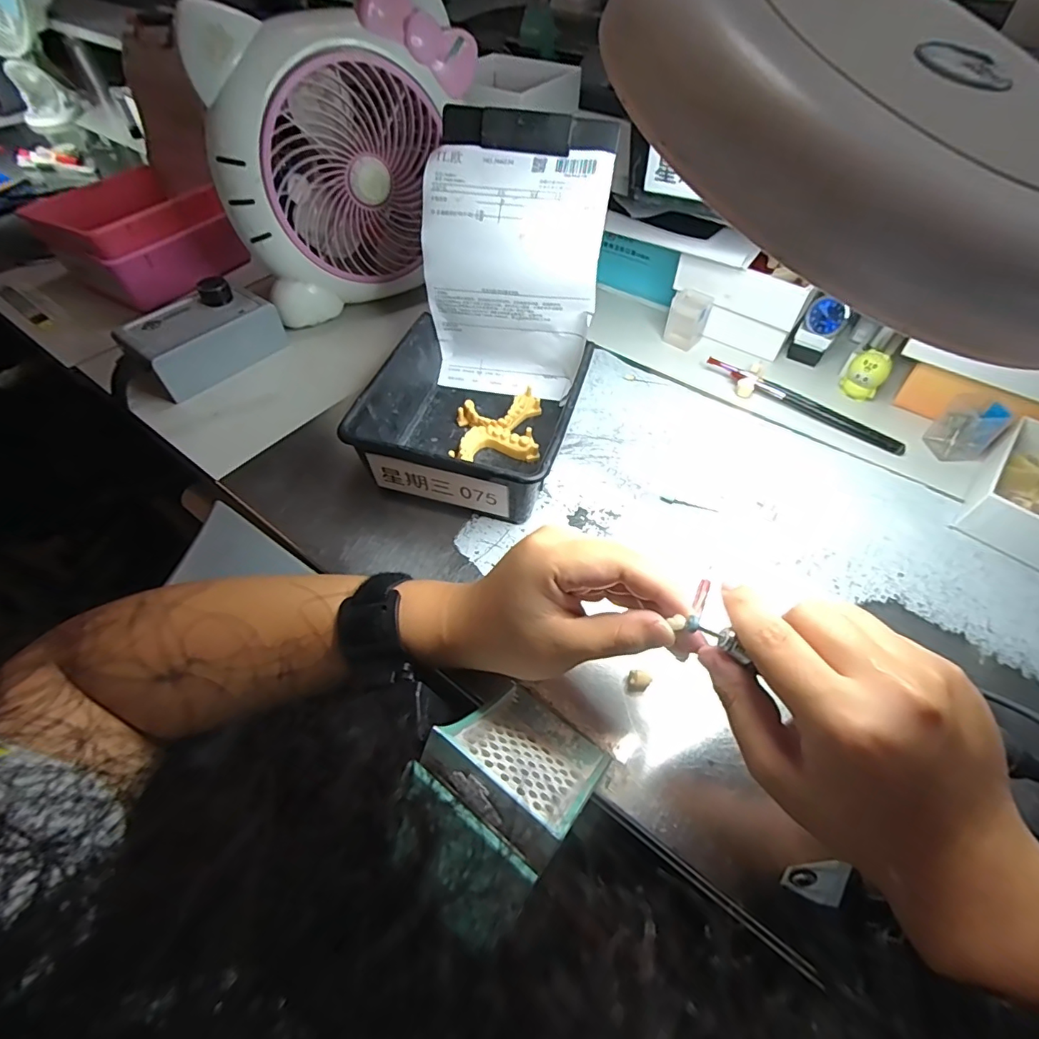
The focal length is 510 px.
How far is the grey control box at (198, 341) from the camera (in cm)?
52.2
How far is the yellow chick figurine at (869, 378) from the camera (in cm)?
49.2
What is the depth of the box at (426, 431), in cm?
43.7
